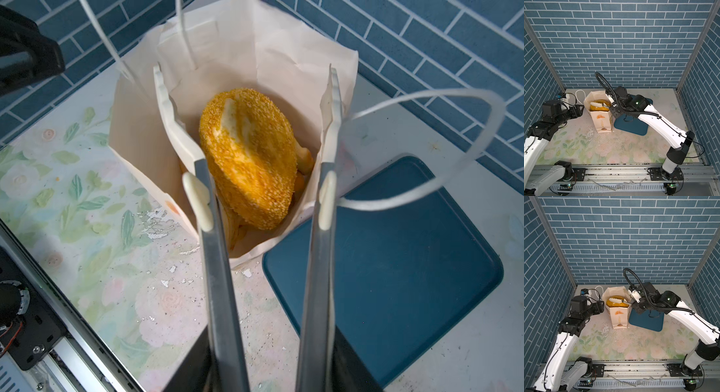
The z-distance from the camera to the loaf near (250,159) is 7.3 in.
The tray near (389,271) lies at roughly 15.3 in from the camera.
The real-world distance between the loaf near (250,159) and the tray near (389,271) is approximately 13.8 in.
